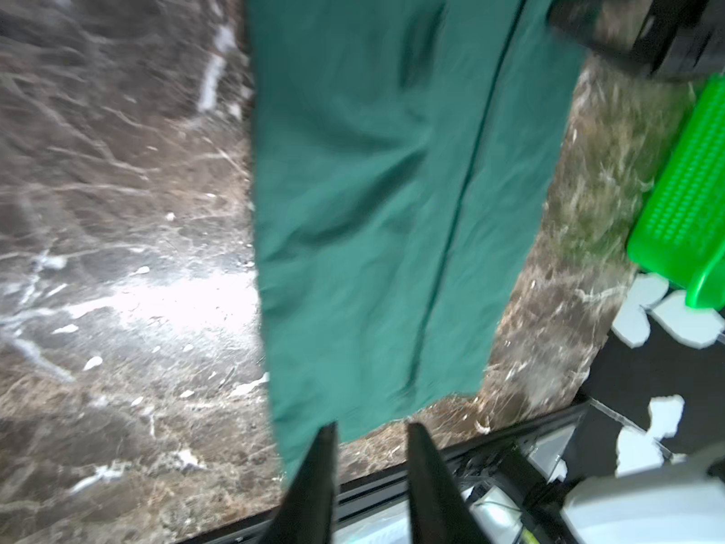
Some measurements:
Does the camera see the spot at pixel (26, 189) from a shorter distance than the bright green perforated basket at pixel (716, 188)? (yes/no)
Yes.

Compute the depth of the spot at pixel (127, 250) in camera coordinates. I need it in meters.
0.16 meters.

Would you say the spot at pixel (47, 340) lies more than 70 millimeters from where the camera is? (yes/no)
Yes.

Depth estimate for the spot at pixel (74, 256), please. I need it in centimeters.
15 centimeters.

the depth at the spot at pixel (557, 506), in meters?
0.41 meters.

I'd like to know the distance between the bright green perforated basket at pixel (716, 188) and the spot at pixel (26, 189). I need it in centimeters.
62 centimeters.

